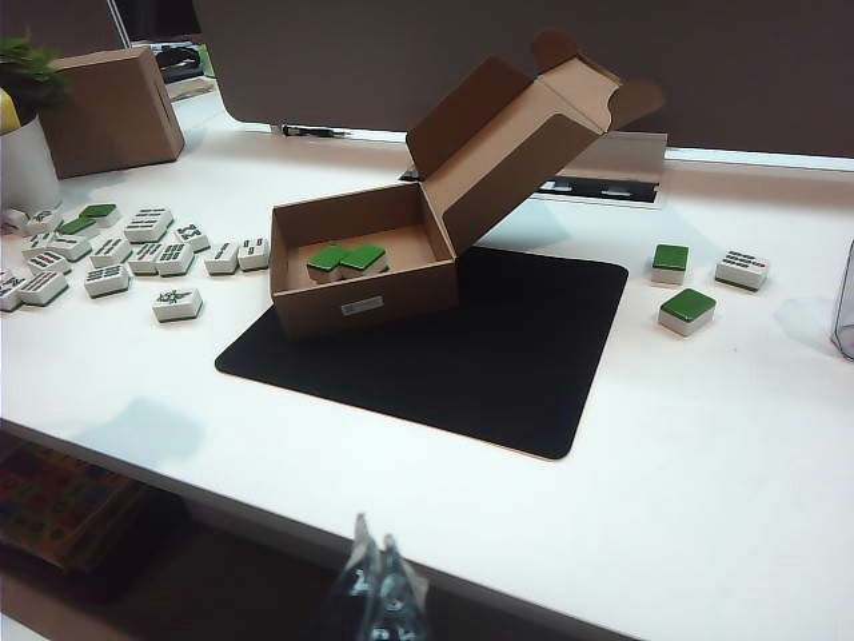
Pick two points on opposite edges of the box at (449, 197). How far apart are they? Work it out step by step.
Physical size: about 42.1 cm
Opposite edges: (279, 316), (619, 79)
Size in pixels = sqrt((619 - 279)^2 + (316 - 79)^2) = 414 px
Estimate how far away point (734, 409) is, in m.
0.505
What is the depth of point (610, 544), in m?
0.421
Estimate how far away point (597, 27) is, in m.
0.803
